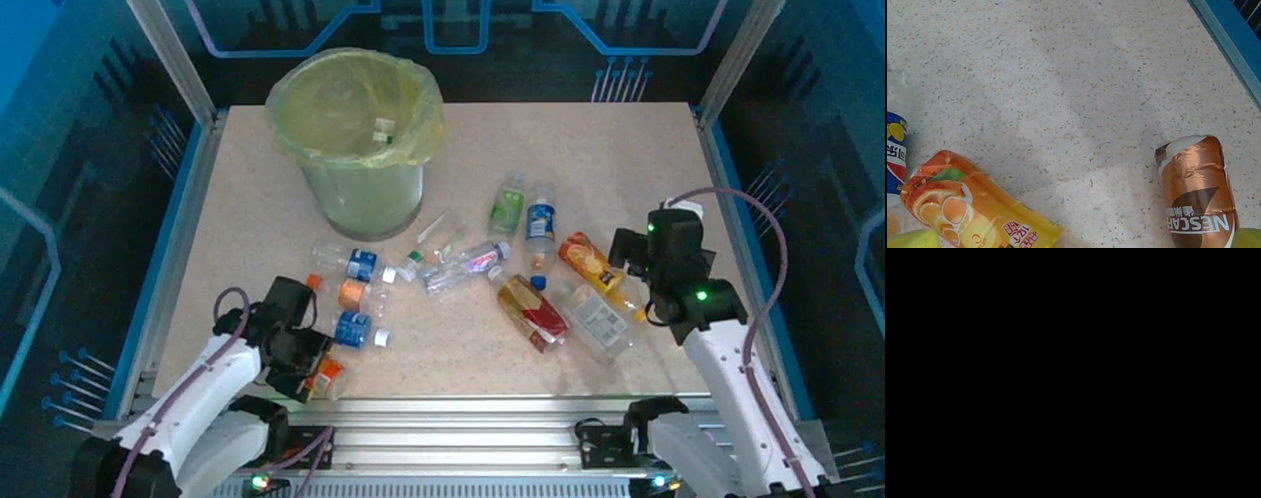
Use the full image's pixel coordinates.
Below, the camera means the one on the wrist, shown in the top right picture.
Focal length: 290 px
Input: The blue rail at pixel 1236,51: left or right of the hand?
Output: Hmm, right.
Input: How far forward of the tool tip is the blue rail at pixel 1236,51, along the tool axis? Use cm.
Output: Estimated 29.4 cm.
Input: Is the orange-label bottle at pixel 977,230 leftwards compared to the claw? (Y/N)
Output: Y
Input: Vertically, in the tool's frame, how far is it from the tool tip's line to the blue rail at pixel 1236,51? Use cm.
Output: Move 0.8 cm up.
